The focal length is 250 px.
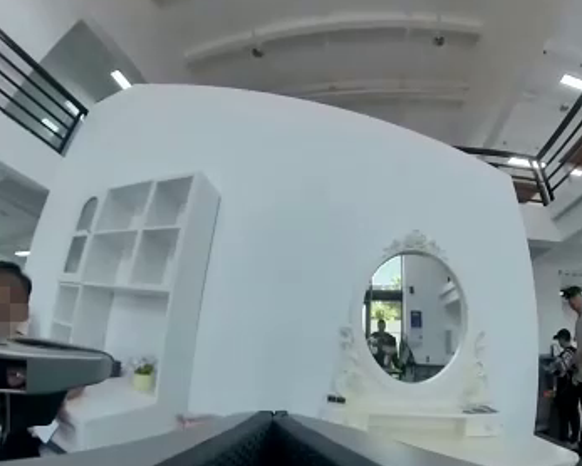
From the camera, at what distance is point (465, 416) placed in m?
0.67

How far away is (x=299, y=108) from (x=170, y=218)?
3.639 feet

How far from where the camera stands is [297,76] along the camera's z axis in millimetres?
4681

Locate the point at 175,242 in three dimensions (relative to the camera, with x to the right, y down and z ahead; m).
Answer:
(-0.623, 0.036, 1.292)

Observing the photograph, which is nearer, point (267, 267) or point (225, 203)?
point (267, 267)

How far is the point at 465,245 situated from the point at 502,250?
7.86 inches

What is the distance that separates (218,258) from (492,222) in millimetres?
1423

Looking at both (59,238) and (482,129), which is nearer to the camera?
(59,238)

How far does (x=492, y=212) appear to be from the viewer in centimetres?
113.4

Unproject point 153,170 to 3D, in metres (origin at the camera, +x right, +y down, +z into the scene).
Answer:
(-1.005, -0.496, 1.746)

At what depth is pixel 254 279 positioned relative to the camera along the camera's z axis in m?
1.23

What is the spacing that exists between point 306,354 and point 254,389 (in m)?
0.29

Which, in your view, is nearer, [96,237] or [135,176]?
[96,237]

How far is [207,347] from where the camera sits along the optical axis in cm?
112.0

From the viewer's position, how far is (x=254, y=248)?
4.253ft

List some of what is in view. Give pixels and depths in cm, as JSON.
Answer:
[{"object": "table", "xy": [441, 421], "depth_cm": 68.3}]

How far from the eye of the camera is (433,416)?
2.289 feet

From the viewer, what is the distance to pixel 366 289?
1.05 meters
